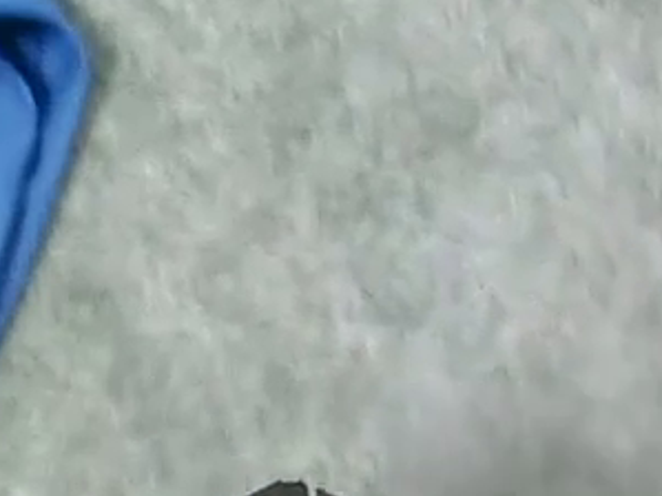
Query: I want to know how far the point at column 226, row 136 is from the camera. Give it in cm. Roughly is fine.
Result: 20 centimetres
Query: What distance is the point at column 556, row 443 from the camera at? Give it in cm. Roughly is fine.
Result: 21 centimetres
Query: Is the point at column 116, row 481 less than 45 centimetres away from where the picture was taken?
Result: yes
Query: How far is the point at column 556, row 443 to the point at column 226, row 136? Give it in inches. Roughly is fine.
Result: 4 inches
